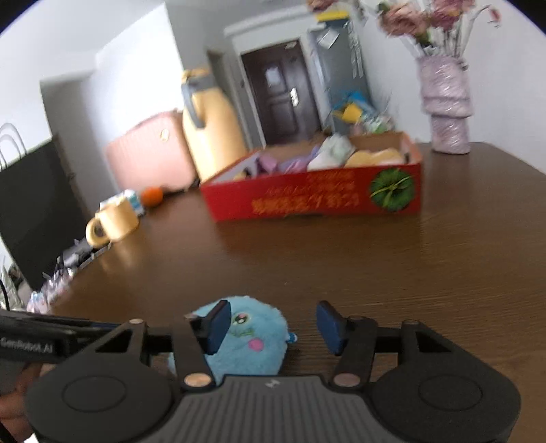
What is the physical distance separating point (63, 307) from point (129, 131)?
0.525 m

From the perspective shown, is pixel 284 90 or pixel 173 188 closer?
pixel 173 188

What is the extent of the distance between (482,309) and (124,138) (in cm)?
84.6

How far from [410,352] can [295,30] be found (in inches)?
199.17

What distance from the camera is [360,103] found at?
6.882 ft

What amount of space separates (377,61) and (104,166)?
3788 millimetres

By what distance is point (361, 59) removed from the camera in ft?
7.233

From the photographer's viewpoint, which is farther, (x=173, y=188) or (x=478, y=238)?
(x=173, y=188)

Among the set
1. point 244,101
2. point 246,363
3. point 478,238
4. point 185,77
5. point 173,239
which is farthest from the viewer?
point 244,101

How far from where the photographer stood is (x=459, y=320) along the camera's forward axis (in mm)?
150

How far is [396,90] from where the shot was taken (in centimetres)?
141.1

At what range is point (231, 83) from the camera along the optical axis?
11.608 feet

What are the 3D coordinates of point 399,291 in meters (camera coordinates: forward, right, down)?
(0.195, 0.106, 0.039)

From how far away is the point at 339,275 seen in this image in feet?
0.768

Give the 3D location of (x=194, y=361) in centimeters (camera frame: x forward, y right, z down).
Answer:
(6.4, -2.2, 3.3)

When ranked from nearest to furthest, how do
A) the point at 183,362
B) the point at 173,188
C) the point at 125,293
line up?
the point at 183,362, the point at 125,293, the point at 173,188

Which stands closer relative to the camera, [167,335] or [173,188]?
[167,335]

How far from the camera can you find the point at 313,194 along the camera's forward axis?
1.061ft

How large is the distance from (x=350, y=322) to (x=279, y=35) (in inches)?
199.68

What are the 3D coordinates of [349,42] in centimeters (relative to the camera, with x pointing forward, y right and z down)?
(211.4, 86.1, -233.0)

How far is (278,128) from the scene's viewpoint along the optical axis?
4477 mm

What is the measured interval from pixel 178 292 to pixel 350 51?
3.132m

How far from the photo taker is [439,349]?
0.067 metres
